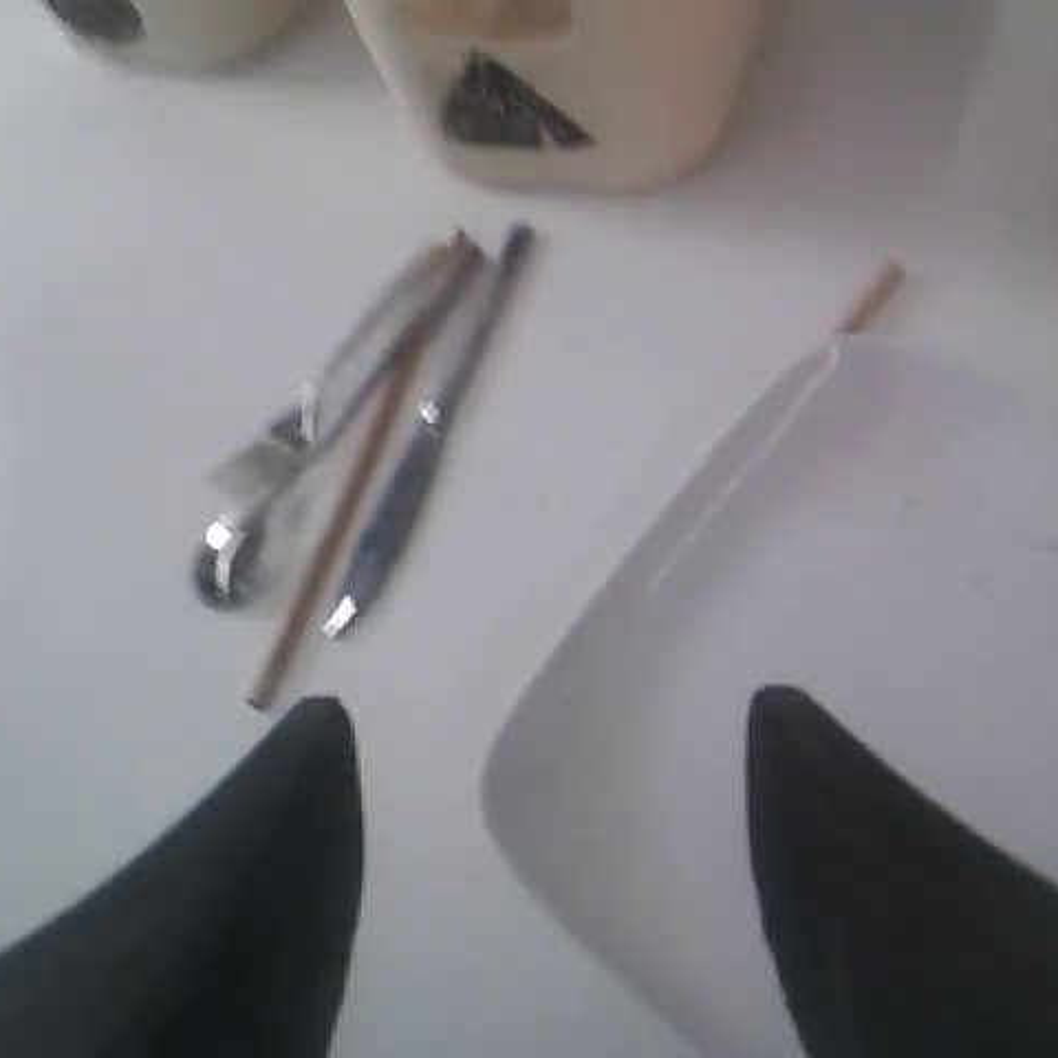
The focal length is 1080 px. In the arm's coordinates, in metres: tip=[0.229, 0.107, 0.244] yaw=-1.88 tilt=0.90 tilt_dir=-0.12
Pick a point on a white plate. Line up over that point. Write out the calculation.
White plate: at (992, 578)
Where the gripper would land: (691, 989)
Gap right in the picture ~ 0.109 m
Gap up in the picture ~ 0.127 m
Picture right, in the arm's axes = (cos(yaw), sin(yaw)) = (cos(-1.88), sin(-1.88)) = (-0.304, -0.953)
Picture up, in the arm's axes = (-sin(yaw), cos(yaw)) = (0.953, -0.304)
Move = gap right * picture right + gap up * picture up = 0.109 * (-0.304, -0.953) + 0.127 * (0.953, -0.304) = (0.088, -0.142) m
Goal = tip + move = (0.229, 0.107) + (0.088, -0.142) = (0.317, -0.035) m
Distance to move = sqrt(0.088**2 + (-0.142)**2) = 0.167 m
Lined up already (within 0.02 m)? 0.167 >= 0.02, so no
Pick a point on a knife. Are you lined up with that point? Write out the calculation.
Knife: at (382, 545)
Where the gripper would land: (691, 989)
Gap right in the picture ~ -0.112 m
Gap up in the picture ~ 0.161 m
Picture right, in the arm's axes = (cos(yaw), sin(yaw)) = (cos(-1.88), sin(-1.88)) = (-0.304, -0.953)
Picture up, in the arm's axes = (-sin(yaw), cos(yaw)) = (0.953, -0.304)
Move = gap right * picture right + gap up * picture up = -0.112 * (-0.304, -0.953) + 0.161 * (0.953, -0.304) = (0.187, 0.058) m
Goal = tip + move = (0.229, 0.107) + (0.187, 0.058) = (0.416, 0.165) m
Distance to move = sqrt(0.187**2 + 0.058**2) = 0.196 m
Lined up (within 0.02 m)? 0.196 >= 0.02, so no
